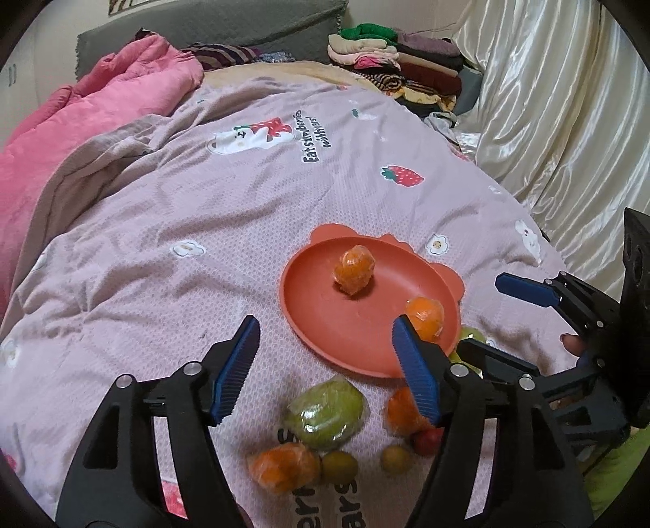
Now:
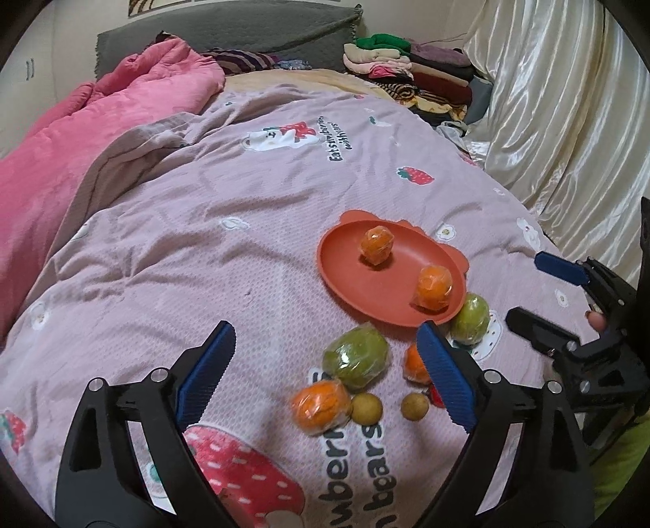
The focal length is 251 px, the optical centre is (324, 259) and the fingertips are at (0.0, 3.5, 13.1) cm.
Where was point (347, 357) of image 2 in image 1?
[313, 420]
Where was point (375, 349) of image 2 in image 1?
[348, 408]
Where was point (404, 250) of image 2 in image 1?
[388, 274]
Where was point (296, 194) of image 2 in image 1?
[260, 207]
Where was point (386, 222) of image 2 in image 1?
[367, 238]
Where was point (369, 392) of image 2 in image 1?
[341, 449]
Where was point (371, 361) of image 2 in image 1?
[341, 424]
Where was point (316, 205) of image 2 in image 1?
[284, 219]
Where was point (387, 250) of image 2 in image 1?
[366, 278]
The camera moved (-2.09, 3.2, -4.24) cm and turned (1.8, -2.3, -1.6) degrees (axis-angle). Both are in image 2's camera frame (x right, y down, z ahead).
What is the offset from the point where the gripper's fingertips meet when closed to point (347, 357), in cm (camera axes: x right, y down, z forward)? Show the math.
Match in image 1: (313, 420)
Lens distortion: too large to triangulate
Depth ≈ 16.7 cm
Right of the camera ≈ 1.6 cm
Down from the camera ≈ 6.9 cm
From the fingertips = (right, down, depth) - fingertips = (1.6, 6.9, 16.7) - (0.0, 3.5, 13.1) = (1.6, 3.4, 3.6) cm
Would closing now pinch that exact spot? no
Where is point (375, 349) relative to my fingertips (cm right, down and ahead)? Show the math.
Match in image 1: (348, 408)
Lens distortion: too large to triangulate
Depth ≈ 17.4 cm
Right of the camera ≈ 3.8 cm
Down from the camera ≈ 6.6 cm
From the fingertips = (right, down, depth) - fingertips = (3.8, 6.6, 17.4) - (0.0, 3.5, 13.1) = (3.8, 3.1, 4.3) cm
Would closing now pinch that exact spot? no
